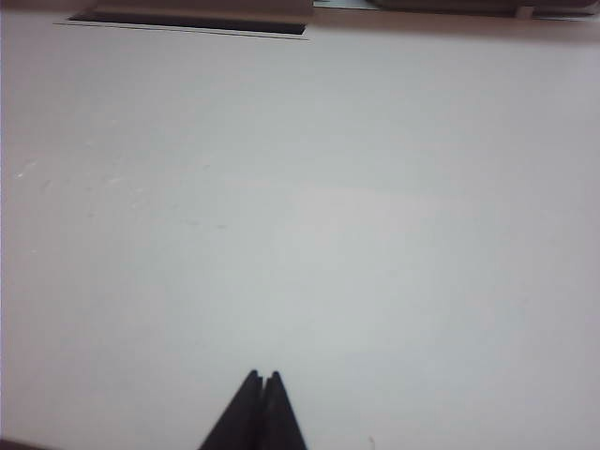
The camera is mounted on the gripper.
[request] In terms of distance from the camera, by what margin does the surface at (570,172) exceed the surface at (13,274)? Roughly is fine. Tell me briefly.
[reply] Around 83 mm deeper.
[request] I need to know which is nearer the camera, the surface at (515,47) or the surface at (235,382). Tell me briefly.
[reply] The surface at (235,382), it seems.
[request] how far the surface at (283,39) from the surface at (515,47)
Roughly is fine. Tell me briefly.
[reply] About 313 mm, straight-line.
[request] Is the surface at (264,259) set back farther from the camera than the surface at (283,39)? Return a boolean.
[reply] false
